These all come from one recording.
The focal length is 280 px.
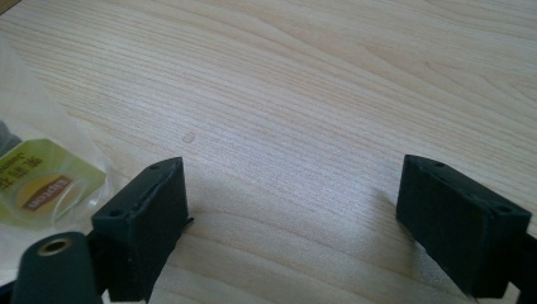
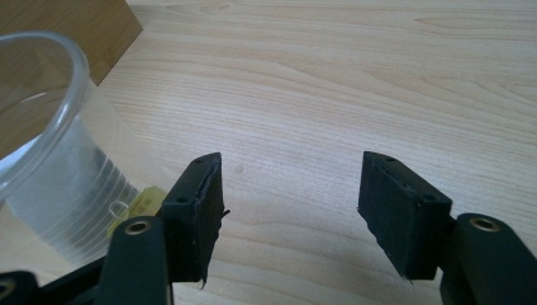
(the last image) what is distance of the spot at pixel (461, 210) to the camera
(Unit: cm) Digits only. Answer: 12.6
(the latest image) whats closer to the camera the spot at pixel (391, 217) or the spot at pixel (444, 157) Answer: spot at pixel (391, 217)
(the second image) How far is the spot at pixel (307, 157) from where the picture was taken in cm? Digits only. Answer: 15.4
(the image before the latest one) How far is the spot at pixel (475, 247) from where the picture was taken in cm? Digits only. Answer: 6.2
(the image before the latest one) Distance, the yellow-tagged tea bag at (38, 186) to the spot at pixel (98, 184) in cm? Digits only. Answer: 1.9
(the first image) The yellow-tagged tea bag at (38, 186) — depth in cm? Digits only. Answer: 8.4
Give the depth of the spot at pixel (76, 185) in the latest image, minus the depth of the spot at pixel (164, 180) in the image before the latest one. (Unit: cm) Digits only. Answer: 2.6
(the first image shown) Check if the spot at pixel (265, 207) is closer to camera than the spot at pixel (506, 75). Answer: yes
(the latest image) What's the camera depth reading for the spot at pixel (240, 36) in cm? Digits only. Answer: 22.0
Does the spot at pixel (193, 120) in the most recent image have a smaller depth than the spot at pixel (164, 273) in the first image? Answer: no
